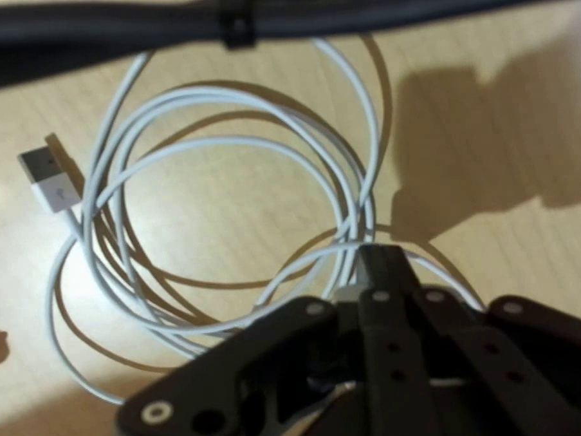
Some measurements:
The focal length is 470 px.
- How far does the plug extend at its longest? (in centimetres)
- 2.6 cm
